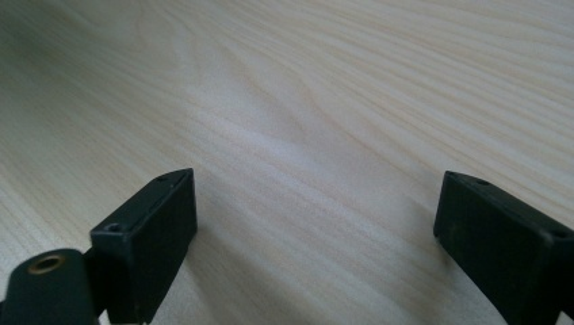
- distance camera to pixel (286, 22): 15 centimetres.
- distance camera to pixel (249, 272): 9 centimetres.
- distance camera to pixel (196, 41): 15 centimetres.
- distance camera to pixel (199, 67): 14 centimetres.
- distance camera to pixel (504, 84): 13 centimetres.
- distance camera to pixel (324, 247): 10 centimetres.
